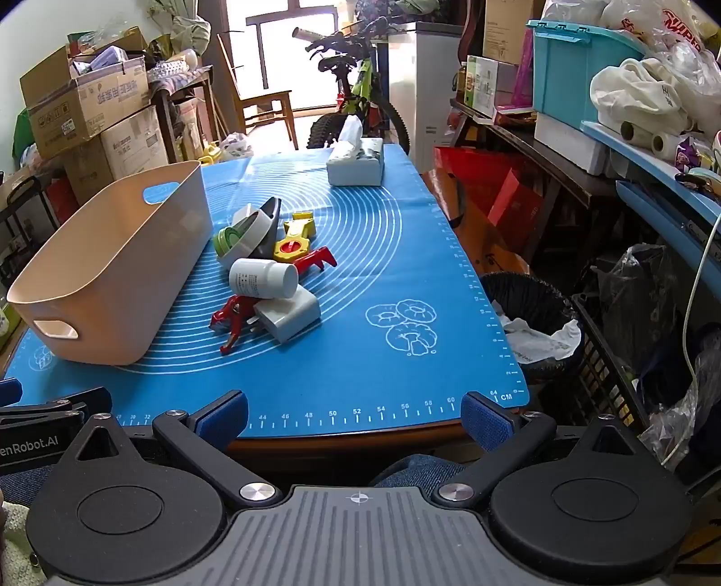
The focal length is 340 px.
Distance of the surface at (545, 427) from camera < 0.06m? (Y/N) N
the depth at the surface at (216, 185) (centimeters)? It's about 62.5cm away.
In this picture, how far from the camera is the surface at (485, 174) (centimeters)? 106.0cm.
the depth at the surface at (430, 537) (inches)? About 1.8in from the camera.
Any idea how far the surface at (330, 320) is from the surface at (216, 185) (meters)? About 0.484m apart.
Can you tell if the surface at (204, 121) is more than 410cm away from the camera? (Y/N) N
